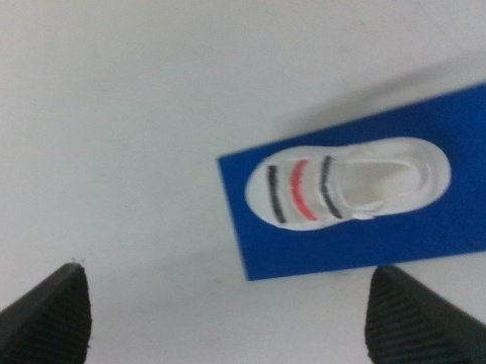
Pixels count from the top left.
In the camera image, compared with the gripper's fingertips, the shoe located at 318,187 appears higher.
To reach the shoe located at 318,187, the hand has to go right.
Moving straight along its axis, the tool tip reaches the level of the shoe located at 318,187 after 7.7 inches.
